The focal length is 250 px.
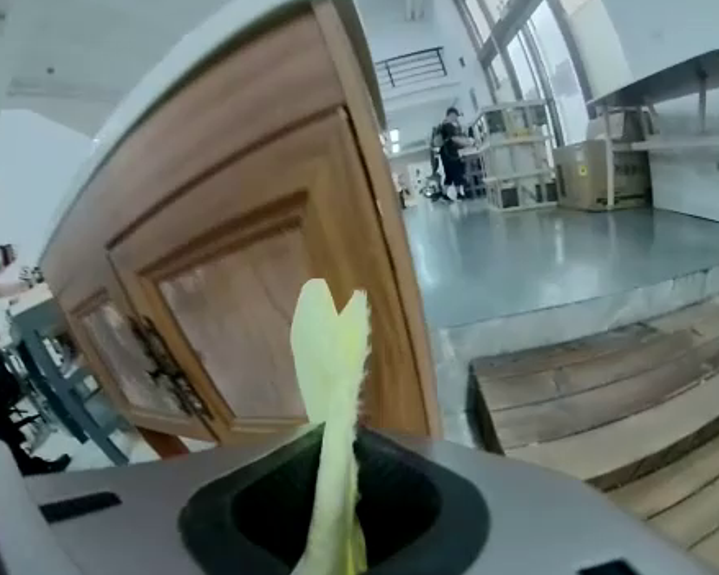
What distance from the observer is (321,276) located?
16.4 centimetres

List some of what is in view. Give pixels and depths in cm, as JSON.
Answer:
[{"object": "yellow cloth", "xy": [326, 367], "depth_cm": 10.7}]

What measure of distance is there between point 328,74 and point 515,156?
2302mm

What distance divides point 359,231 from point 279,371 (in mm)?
146

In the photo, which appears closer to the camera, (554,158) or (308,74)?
(308,74)

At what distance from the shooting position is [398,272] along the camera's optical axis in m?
0.151

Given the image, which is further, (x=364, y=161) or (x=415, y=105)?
(x=415, y=105)

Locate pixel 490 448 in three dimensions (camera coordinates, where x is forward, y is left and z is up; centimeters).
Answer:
(40.5, -26.4, -31.2)

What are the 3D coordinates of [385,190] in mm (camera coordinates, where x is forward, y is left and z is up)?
(135, -15, 54)

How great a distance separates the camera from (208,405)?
0.243 meters

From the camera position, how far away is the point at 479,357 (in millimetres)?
578

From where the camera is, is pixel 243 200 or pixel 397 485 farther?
pixel 243 200

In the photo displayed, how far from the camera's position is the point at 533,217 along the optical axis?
1.583 m

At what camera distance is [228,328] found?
201mm

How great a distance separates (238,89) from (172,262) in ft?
0.483

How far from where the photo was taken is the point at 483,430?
46.0cm

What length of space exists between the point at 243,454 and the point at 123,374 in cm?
41.4

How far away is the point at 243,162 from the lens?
14.1 centimetres
